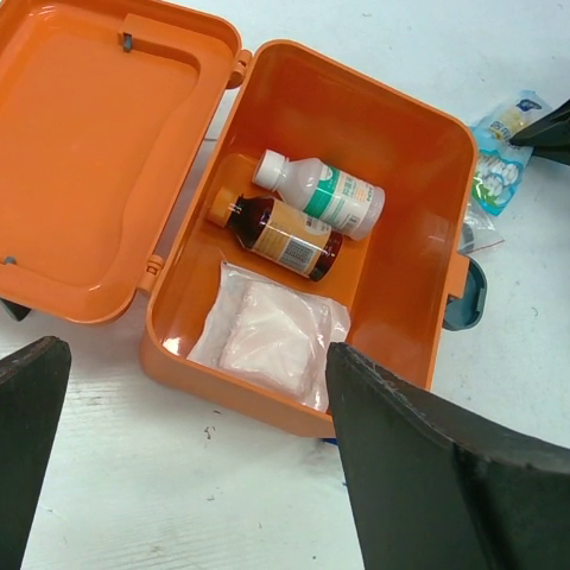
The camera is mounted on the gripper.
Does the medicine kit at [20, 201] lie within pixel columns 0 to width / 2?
Yes.

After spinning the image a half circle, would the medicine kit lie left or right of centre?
Right.

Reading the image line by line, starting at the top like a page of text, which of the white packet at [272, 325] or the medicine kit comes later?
The white packet.

